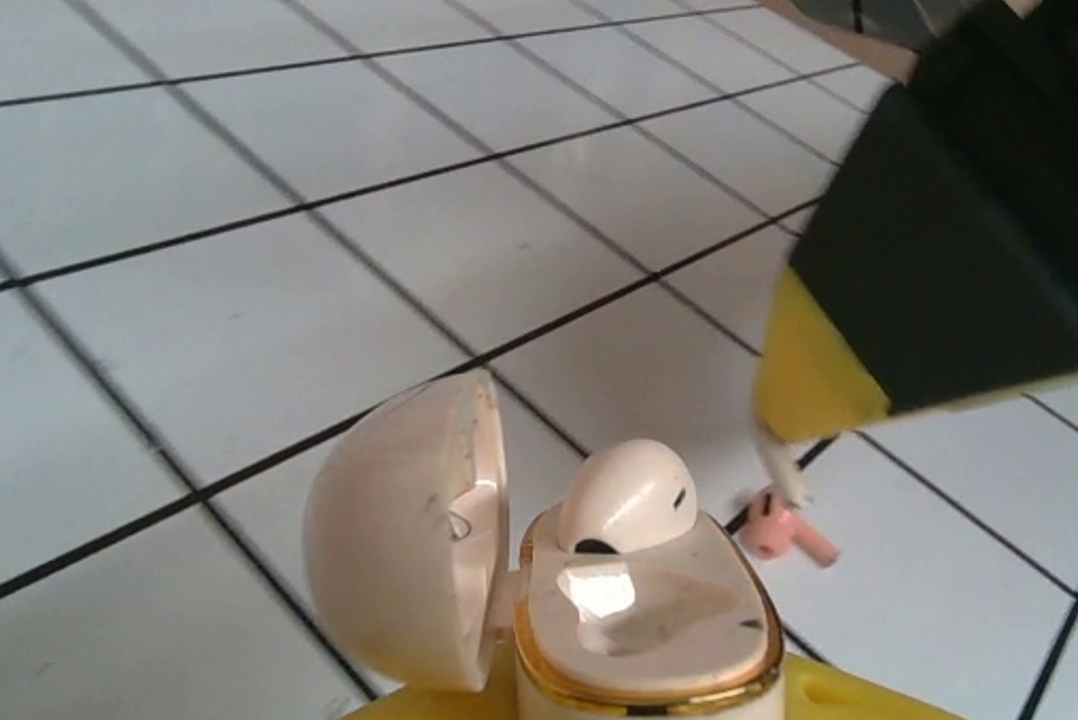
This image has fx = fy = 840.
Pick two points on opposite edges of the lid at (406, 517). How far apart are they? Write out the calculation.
Physical span ≈ 2.3 cm
Opposite edges: (406, 396), (406, 680)
Apparent span = 680 - 396 = 284 px
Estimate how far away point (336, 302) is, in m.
0.288
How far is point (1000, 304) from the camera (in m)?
0.137
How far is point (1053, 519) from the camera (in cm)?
31.7
